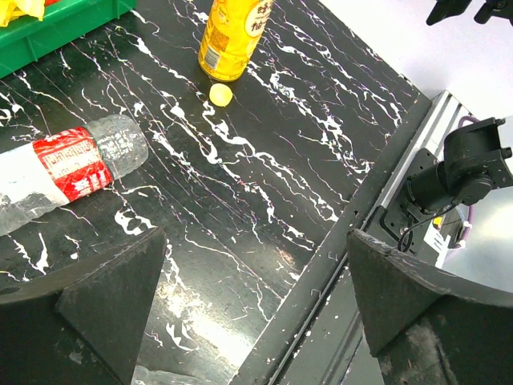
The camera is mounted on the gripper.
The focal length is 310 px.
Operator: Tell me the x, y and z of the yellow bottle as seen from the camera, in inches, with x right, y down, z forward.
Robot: -1.0, -8.0, 14.4
